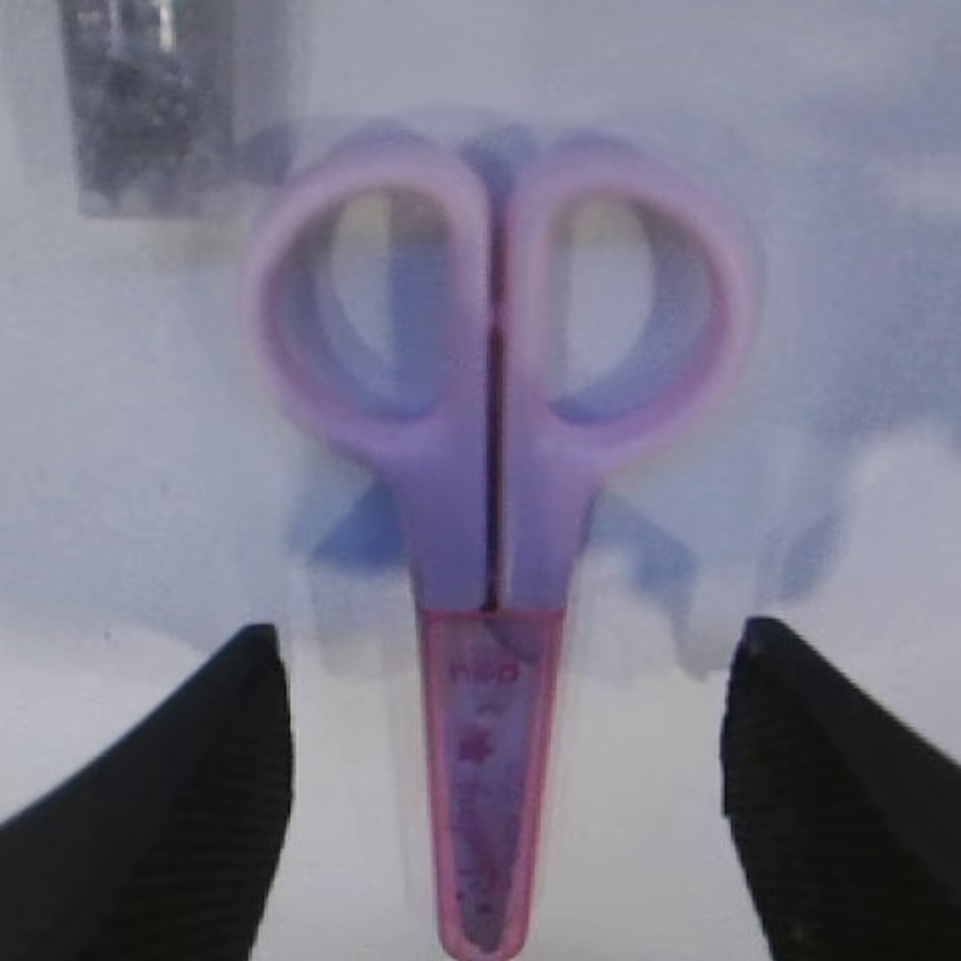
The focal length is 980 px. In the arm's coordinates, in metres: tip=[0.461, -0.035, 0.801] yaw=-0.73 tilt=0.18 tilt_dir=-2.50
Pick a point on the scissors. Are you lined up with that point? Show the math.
Scissors: at (499, 519)
Where the gripper would land: (503, 640)
Error right in the picture ≈ 0.000 m
Error up in the picture ≈ 0.017 m
Picture right, in the arm's axes = (cos(yaw), sin(yaw)) = (cos(-0.73), sin(-0.73)) = (0.745, -0.667)
Picture up, in the arm's axes = (-sin(yaw), cos(yaw)) = (0.667, 0.745)
Move = error right * picture right + error up * picture up = 0.000 * (0.745, -0.667) + 0.017 * (0.667, 0.745) = (0.011, 0.013) m
Target = tip + move = (0.461, -0.035) + (0.011, 0.013) = (0.472, -0.022) m
Length of the move = sqrt(0.011^2 + 0.013^2) = 0.017 m
Lined up (within 0.02 m)? 0.017 < 0.02, so yes
